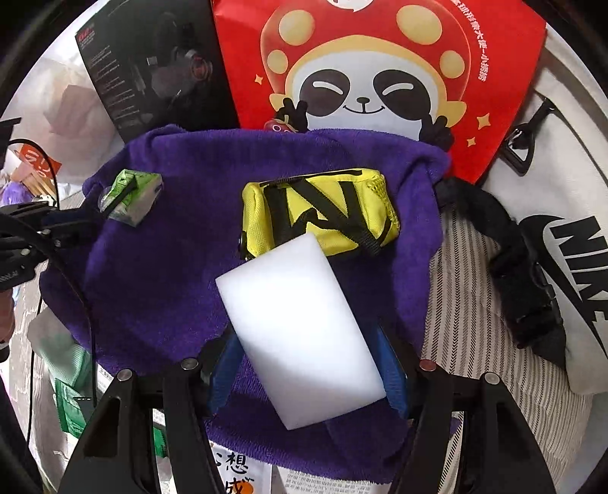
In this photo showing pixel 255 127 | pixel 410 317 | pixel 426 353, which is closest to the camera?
pixel 410 317

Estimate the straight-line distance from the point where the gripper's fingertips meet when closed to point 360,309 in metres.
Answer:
0.031

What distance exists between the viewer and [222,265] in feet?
0.510

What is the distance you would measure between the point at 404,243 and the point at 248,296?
0.096 meters

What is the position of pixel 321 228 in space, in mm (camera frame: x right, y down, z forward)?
(7, -17, 137)

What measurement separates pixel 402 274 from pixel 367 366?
0.062m

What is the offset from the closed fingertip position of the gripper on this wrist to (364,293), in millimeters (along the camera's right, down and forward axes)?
(33, -15, 12)

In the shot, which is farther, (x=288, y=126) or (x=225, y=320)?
(x=288, y=126)

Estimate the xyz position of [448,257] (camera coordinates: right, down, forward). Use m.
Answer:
(0.107, -0.001, 0.157)

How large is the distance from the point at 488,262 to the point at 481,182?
71 mm

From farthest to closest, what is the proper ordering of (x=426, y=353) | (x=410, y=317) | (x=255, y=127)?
(x=255, y=127)
(x=426, y=353)
(x=410, y=317)

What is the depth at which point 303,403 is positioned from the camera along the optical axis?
86 mm

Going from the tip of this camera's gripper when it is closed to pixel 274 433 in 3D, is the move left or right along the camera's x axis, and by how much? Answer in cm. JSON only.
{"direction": "left", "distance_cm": 2.0}

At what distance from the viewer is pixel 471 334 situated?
0.425ft

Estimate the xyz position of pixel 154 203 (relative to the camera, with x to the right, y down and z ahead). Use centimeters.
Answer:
(-15.0, -5.3, 18.6)

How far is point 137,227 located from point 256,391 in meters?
0.181

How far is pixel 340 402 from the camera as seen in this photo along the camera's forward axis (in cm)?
8.4

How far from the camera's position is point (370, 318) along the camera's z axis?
5.25 inches

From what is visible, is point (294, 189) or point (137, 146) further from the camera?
point (137, 146)

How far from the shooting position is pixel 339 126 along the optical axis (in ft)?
0.519

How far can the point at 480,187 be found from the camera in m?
0.160

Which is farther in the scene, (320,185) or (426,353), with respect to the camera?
(320,185)

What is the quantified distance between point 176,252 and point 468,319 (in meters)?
0.225

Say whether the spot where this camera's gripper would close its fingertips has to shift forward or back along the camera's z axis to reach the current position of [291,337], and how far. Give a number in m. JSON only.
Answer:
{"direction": "back", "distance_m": 0.040}

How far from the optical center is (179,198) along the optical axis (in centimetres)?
18.8

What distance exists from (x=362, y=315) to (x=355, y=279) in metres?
0.024

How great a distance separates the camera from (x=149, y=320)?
0.455ft
